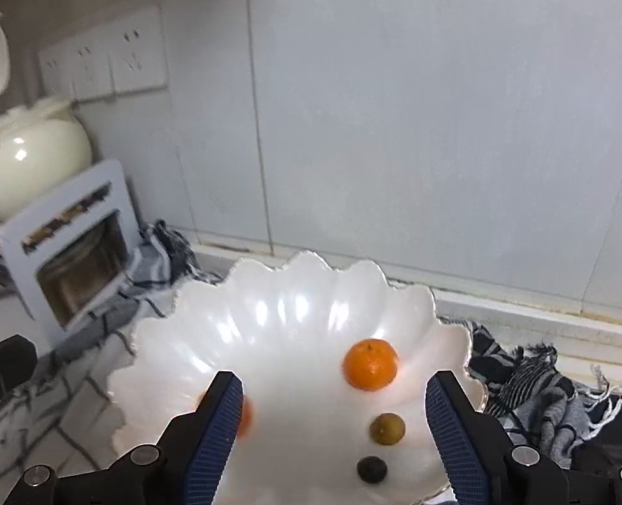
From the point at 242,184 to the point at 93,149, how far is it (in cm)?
24.9

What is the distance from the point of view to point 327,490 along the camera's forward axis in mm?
248

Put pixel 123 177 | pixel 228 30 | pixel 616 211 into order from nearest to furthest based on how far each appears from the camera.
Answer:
pixel 616 211 < pixel 228 30 < pixel 123 177

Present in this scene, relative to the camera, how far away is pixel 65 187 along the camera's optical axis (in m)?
0.357

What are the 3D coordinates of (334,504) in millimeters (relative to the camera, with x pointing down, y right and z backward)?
(177, 15, -236)

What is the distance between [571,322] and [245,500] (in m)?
0.337

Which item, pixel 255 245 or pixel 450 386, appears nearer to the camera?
pixel 450 386

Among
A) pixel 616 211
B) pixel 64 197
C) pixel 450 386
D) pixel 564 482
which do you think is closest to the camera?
pixel 564 482

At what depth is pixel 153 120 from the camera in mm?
409

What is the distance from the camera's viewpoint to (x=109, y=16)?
1.152 feet

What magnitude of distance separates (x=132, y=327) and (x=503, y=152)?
0.403 meters

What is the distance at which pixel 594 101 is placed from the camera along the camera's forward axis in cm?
23.1

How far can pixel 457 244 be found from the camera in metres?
0.350

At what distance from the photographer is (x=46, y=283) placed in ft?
1.177

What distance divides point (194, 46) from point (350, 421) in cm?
37.8

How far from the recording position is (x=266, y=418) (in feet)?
1.006

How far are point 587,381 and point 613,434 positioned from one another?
0.074 m

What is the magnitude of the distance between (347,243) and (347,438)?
0.193 meters

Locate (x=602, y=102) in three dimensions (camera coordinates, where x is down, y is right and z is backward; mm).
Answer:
(-122, 224, -228)

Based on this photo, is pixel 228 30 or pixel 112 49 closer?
pixel 228 30

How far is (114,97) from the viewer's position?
413 millimetres

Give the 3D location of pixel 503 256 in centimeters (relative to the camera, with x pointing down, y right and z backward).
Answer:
(0.3, 17.9, -33.7)
